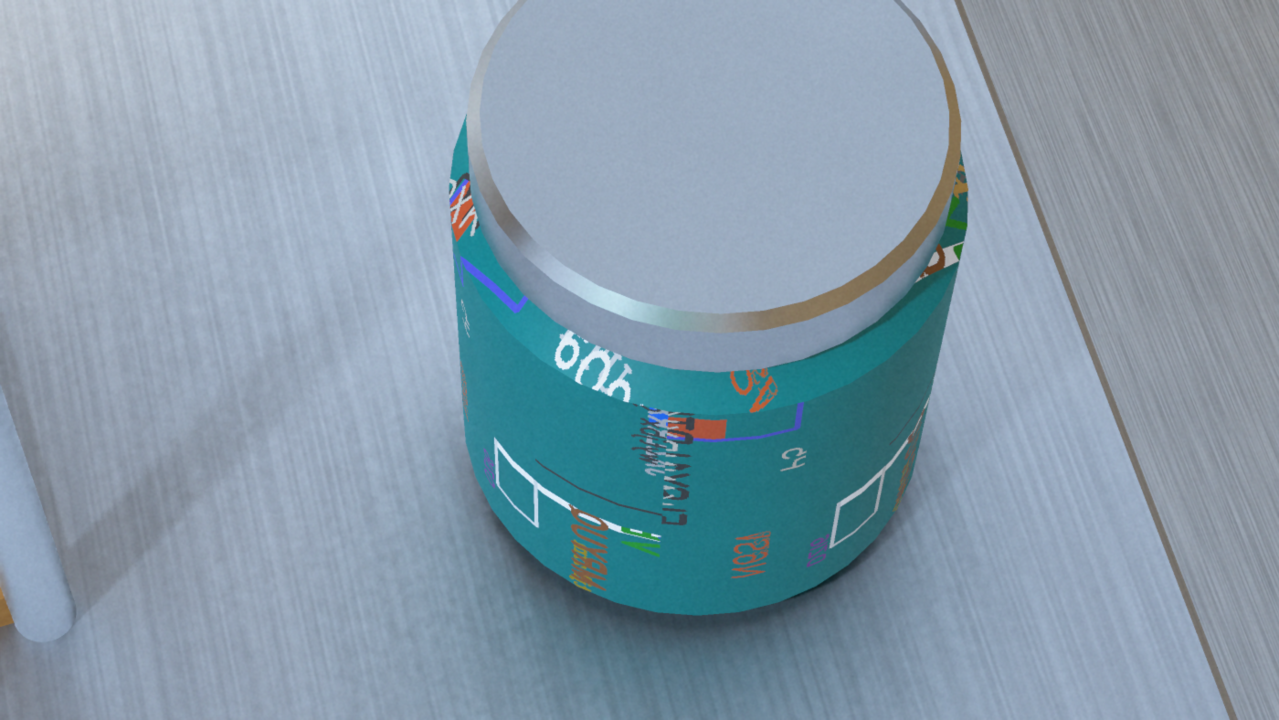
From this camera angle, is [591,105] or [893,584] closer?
[591,105]

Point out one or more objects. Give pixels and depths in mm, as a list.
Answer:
- jar (702, 286): 409 mm

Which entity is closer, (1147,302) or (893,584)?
(893,584)

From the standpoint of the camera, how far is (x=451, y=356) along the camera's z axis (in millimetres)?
512

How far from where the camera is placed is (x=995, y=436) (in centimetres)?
50.6

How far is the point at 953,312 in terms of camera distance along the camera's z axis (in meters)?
0.519

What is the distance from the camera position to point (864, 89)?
0.427 metres

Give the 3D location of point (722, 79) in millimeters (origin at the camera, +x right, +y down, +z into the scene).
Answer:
(12, -41, 428)

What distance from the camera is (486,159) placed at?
419 millimetres

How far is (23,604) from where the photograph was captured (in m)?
0.470

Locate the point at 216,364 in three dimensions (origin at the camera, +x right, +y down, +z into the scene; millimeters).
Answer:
(-75, 1, 510)

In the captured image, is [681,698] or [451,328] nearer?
[681,698]

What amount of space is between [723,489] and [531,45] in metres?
0.074

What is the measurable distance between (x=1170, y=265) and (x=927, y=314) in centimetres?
118.2

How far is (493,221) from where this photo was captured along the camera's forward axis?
41.8 cm

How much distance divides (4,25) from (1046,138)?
1.137m

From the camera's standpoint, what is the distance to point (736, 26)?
433mm

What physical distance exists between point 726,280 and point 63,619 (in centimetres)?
13.9
